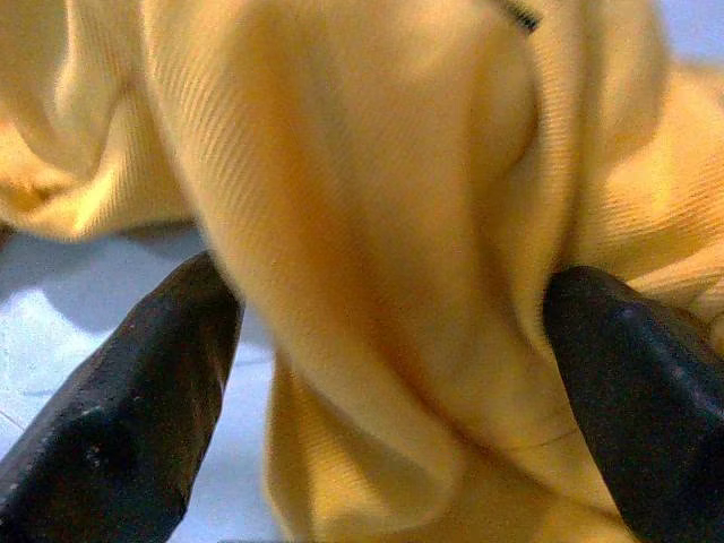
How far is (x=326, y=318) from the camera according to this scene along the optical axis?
71mm

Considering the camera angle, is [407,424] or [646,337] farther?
[407,424]

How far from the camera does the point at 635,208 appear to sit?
87mm

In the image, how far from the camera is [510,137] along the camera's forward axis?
0.243 feet

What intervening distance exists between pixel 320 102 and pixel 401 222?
1.01 inches

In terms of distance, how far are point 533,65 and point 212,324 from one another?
0.07 metres

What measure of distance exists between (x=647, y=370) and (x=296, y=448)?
0.07 metres

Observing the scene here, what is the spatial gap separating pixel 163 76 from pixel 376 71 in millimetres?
31

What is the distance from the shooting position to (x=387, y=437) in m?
0.09

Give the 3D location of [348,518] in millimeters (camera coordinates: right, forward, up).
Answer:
(-2, 98, -53)

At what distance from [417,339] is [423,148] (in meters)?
0.04

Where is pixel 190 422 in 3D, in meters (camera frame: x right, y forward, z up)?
(-0.024, 0.066, -0.022)

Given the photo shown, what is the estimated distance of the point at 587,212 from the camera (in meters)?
0.09

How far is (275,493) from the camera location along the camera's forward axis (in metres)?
0.09

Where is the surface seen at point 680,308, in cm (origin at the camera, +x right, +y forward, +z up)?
(6.2, 8.8, -0.8)

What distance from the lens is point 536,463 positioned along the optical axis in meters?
0.11

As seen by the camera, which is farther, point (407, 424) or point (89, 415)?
point (407, 424)

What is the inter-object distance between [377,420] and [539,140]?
57 mm

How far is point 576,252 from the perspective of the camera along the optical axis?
0.09 m

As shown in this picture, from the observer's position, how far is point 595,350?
0.08 metres

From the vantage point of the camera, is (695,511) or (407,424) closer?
(695,511)
